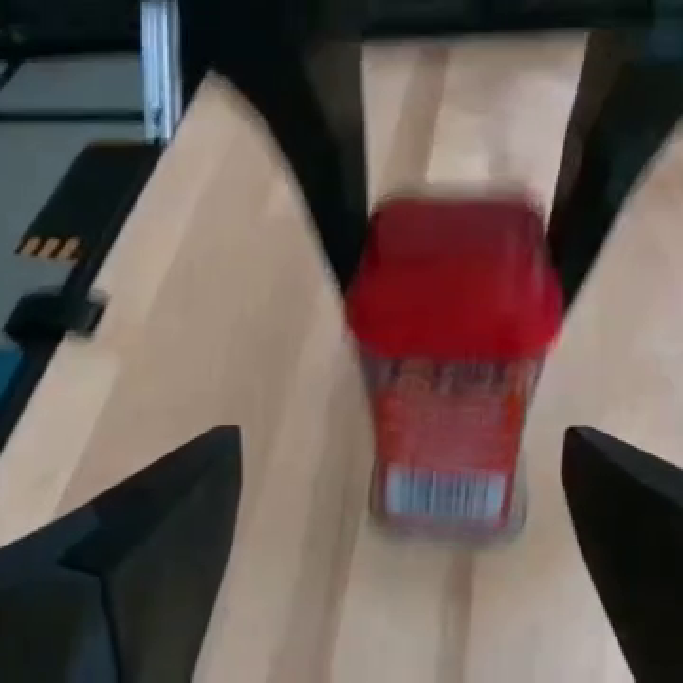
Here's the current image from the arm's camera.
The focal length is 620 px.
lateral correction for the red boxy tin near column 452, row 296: right
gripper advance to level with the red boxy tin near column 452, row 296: 1.1 inches
